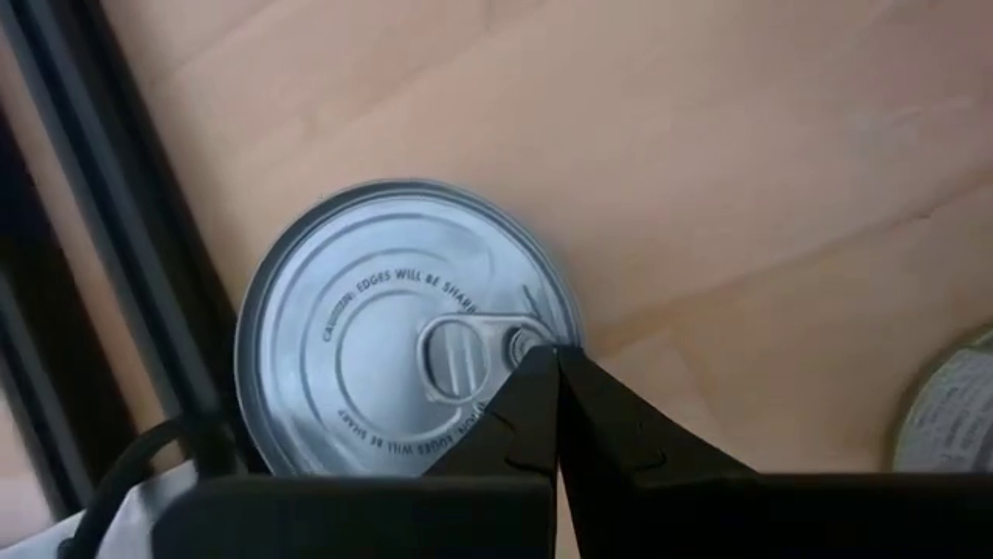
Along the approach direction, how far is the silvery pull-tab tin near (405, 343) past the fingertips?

0.9 in

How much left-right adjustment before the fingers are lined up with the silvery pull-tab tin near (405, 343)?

1.4 in left

